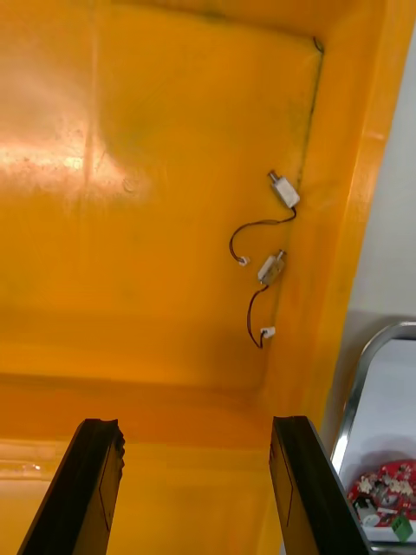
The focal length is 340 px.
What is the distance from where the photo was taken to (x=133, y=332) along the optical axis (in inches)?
10.35

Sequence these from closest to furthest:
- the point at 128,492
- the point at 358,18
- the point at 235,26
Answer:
the point at 358,18
the point at 235,26
the point at 128,492

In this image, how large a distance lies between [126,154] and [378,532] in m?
0.42

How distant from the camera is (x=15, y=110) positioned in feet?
0.73

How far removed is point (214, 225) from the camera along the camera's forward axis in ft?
0.82

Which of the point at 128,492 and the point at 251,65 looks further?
the point at 128,492

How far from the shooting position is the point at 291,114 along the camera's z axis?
239 millimetres

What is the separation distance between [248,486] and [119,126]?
0.850 ft

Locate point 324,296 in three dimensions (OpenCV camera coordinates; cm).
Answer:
(7.4, 1.6, 20.2)

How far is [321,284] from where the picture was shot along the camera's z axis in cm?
20.8

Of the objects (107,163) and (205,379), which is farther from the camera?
(205,379)

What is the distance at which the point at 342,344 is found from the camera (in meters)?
0.28

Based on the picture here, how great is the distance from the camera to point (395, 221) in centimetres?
26.6

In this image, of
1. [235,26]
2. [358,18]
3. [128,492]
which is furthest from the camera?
[128,492]

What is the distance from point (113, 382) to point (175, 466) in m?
0.08

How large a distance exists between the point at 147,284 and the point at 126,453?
0.12 metres

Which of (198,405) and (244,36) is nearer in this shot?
(244,36)

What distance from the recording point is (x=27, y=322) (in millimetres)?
253

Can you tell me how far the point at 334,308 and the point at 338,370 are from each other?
11.3cm

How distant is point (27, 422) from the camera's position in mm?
220

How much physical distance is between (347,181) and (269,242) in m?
0.08

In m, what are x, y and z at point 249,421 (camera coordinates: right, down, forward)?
(0.036, 0.112, 0.249)

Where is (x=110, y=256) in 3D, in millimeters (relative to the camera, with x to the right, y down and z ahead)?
(-65, -9, 249)
